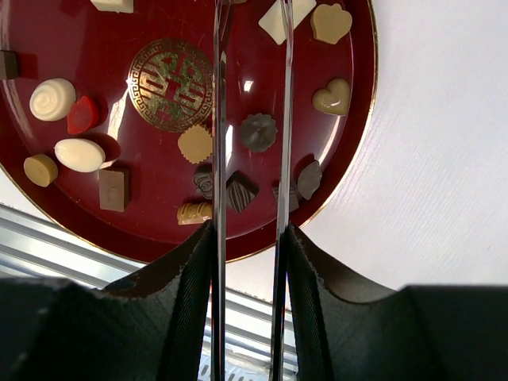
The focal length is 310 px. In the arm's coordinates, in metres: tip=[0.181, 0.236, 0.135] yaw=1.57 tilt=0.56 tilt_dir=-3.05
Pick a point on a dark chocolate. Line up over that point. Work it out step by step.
Dark chocolate: pixel (309, 178)
Going straight down, the gripper lands at: (259, 167)
Error right in the image ≈ 0.041 m
Error up in the image ≈ -0.006 m
Image right, in the arm's axes = (cos(yaw), sin(yaw)) = (cos(1.57), sin(1.57)) = (0.001, 1.000)
Image up, in the arm's axes = (-sin(yaw), cos(yaw)) = (-1.000, 0.001)
Move = error right × image right + error up × image up = 0.041 × (0.001, 1.000) + (-0.006) × (-1.000, 0.001) = (0.006, 0.041) m
Target = tip + move = (0.181, 0.236) + (0.006, 0.041) = (0.187, 0.277) m
Length of the move = √(0.006² + 0.041²) = 0.041 m
Lined up before moving (within 0.02 m)? 0.041 ≥ 0.02, so no
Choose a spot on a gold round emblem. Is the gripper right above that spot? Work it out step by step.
Gold round emblem: pixel (170, 73)
Going straight down, the gripper lands at: (259, 167)
Error right in the image ≈ -0.070 m
Error up in the image ≈ 0.074 m
Image right, in the arm's axes = (cos(yaw), sin(yaw)) = (cos(1.57), sin(1.57)) = (0.001, 1.000)
Image up, in the arm's axes = (-sin(yaw), cos(yaw)) = (-1.000, 0.001)
Move = error right × image right + error up × image up = -0.070 × (0.001, 1.000) + 0.074 × (-1.000, 0.001) = (-0.074, -0.070) m
Target = tip + move = (0.181, 0.236) + (-0.074, -0.070) = (0.107, 0.166) m
Length of the move = √((-0.074)² + (-0.070)²) = 0.102 m
Lined up (within 0.02 m)? 0.102 ≥ 0.02, so no
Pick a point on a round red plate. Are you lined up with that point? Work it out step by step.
Round red plate: pixel (62, 39)
Going straight down, the gripper lands at: (259, 167)
Error right in the image ≈ -0.151 m
Error up in the image ≈ 0.098 m
Image right, in the arm's axes = (cos(yaw), sin(yaw)) = (cos(1.57), sin(1.57)) = (0.001, 1.000)
Image up, in the arm's axes = (-sin(yaw), cos(yaw)) = (-1.000, 0.001)
Move = error right × image right + error up × image up = -0.151 × (0.001, 1.000) + 0.098 × (-1.000, 0.001) = (-0.098, -0.151) m
Target = tip + move = (0.181, 0.236) + (-0.098, -0.151) = (0.083, 0.085) m
Length of the move = √((-0.098)² + (-0.151)²) = 0.180 m
Lined up (within 0.02 m)? 0.180 ≥ 0.02, so no
